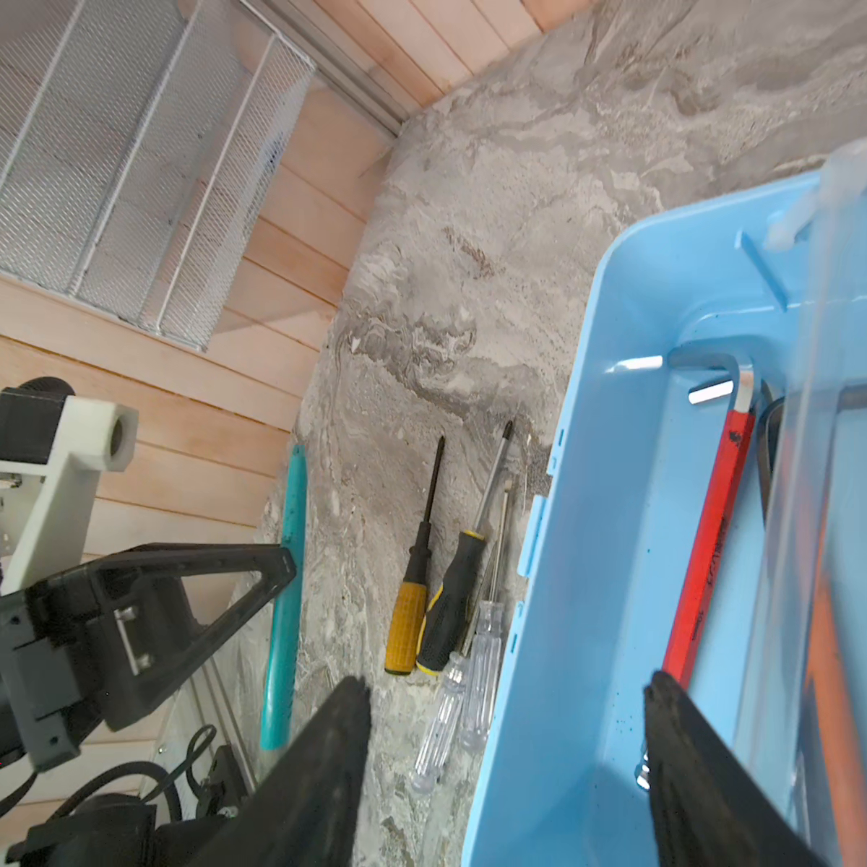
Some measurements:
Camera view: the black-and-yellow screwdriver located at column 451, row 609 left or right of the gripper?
Left.

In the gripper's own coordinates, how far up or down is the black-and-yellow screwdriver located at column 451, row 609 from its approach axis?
Down: 5.7 inches.

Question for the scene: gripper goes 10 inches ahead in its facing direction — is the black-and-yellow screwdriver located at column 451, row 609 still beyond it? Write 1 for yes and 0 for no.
0

